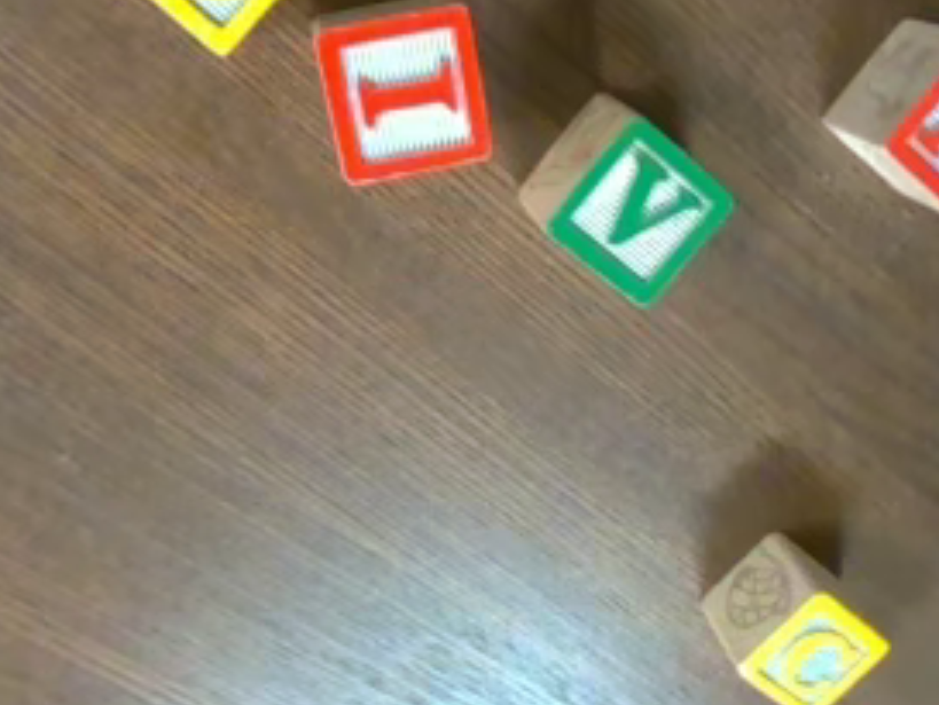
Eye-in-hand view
Question: I need the width of the yellow block at [823, 648]. Round it.
Answer: 0.03 m.

Question: Please tell me the depth of the yellow block at [823, 648] as seen from the camera.
(A) 0.14 m (B) 0.28 m (C) 0.07 m
Answer: (B) 0.28 m

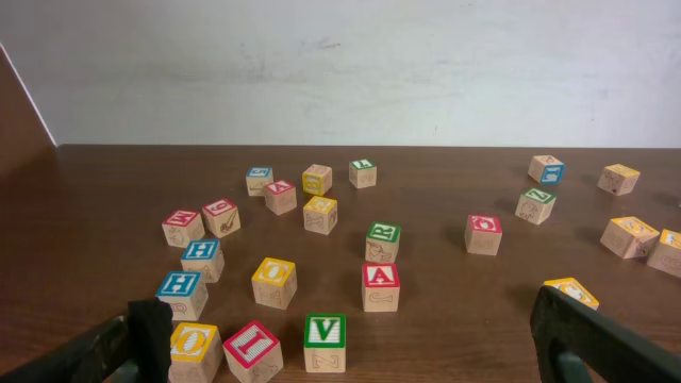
Question: Please tell me the depth of the yellow block at [275, 269] as seen from the camera.
(A) 0.21 m (B) 0.31 m (C) 0.47 m
Answer: (B) 0.31 m

